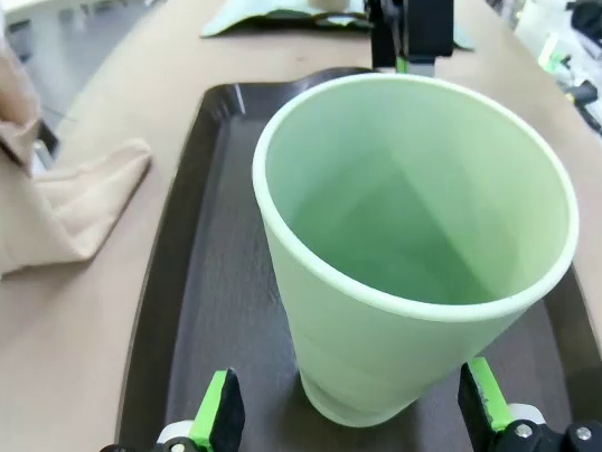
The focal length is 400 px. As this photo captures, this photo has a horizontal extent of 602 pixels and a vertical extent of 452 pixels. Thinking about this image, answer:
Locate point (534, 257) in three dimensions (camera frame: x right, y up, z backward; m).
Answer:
(0.065, -0.008, -0.100)

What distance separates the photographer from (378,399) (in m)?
0.136

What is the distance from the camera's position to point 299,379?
21.7 centimetres

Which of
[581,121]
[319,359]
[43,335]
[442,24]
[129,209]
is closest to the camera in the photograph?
[319,359]

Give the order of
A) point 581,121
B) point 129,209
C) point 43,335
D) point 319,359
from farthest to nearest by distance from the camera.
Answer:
point 581,121 > point 129,209 > point 43,335 > point 319,359

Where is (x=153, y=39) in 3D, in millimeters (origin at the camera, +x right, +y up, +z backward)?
(-205, 260, -499)

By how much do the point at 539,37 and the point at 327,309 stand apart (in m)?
0.953

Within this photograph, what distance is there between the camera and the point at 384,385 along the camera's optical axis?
116 millimetres

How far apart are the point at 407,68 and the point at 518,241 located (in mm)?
124

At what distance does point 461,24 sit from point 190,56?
0.424 meters

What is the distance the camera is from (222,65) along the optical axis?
0.442 metres

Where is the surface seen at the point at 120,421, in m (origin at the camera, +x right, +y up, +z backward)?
(-0.096, -0.099, -0.180)

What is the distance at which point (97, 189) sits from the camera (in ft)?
1.023

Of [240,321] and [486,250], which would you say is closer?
[486,250]

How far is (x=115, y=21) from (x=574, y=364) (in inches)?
130.53

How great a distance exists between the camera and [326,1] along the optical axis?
0.532 meters

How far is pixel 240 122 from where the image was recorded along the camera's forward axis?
367 millimetres

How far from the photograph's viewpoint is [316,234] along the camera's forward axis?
0.487ft

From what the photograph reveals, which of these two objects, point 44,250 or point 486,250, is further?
point 44,250

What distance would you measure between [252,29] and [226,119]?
220 millimetres

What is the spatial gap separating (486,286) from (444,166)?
4.5 cm

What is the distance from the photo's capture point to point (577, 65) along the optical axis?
0.760 meters
